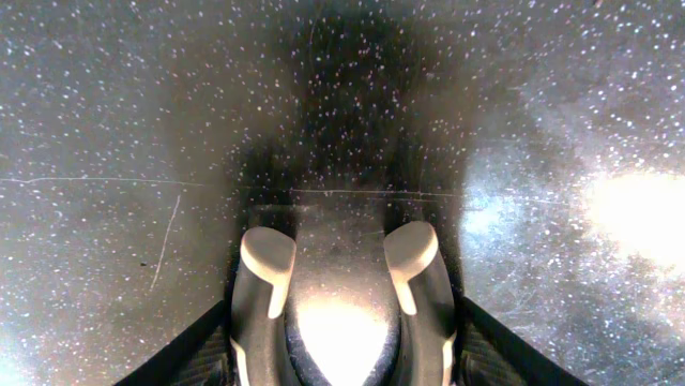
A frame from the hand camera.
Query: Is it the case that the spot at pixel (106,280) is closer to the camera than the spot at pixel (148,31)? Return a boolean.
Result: False
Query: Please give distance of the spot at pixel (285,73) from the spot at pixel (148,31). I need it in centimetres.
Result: 2.8 centimetres.
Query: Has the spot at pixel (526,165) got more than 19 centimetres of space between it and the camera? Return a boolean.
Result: False
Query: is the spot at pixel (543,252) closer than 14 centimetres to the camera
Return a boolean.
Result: True
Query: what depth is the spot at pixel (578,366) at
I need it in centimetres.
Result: 10.4 centimetres.
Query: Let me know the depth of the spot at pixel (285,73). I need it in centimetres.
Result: 7.1 centimetres.
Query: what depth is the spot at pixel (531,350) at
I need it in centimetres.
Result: 6.6 centimetres.
